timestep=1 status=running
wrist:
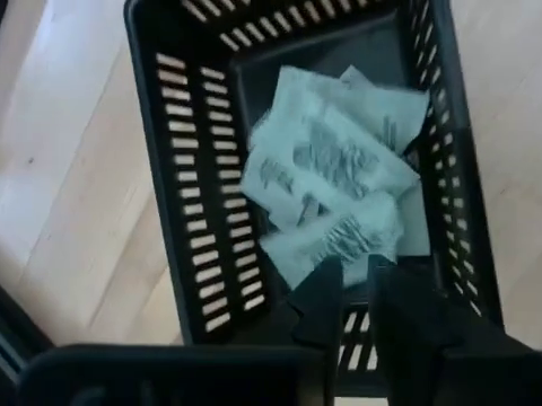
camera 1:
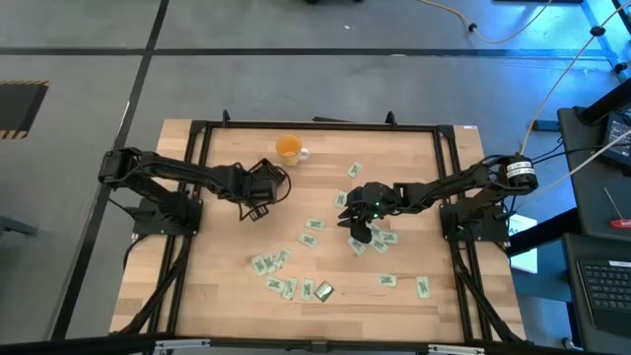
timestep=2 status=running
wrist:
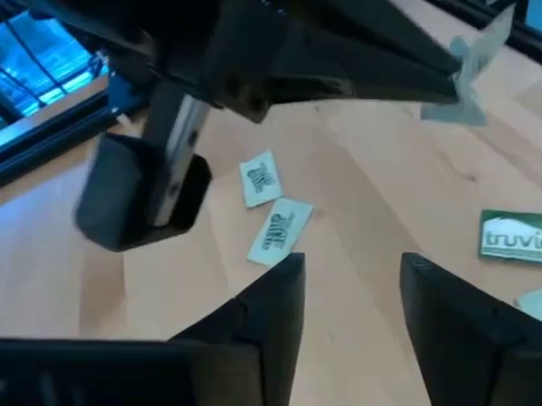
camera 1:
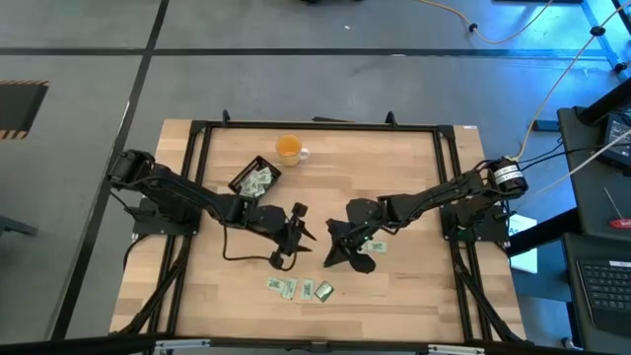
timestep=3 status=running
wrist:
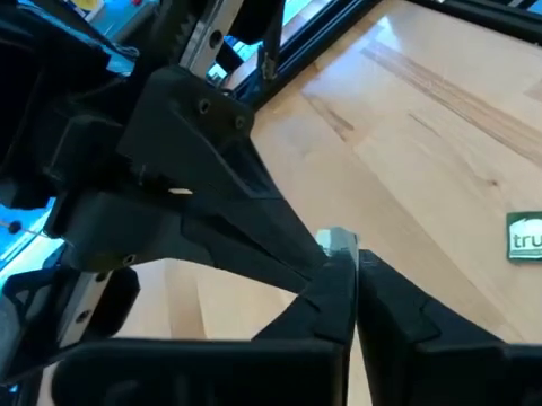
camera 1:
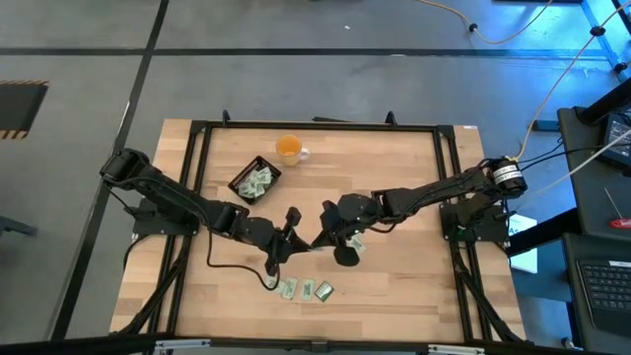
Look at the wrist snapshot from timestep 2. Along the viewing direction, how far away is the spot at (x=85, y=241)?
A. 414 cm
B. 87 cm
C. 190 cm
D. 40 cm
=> D
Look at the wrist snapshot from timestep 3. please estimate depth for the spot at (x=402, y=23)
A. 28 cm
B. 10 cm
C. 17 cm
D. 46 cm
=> D
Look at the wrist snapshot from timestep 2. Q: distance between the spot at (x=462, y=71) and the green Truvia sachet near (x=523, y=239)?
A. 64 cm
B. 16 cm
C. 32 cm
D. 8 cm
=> B
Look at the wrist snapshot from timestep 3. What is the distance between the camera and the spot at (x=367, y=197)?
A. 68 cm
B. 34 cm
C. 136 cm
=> B
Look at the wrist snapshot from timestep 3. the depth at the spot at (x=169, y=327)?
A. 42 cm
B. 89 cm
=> A
